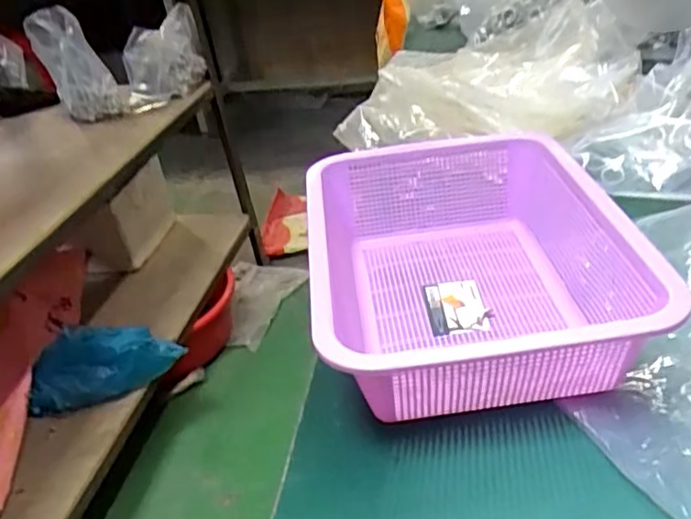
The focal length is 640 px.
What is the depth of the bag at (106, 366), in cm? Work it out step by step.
Endpoints: (30, 389), (185, 350)
Physical span ≈ 30.6 cm
Span in pixels = √((185 - 30)² + (389 - 350)²) = 160 px
Distance from the camera = focal length · physical span / span in pixels = 640 · 30.6 / 160 = 122.4 cm
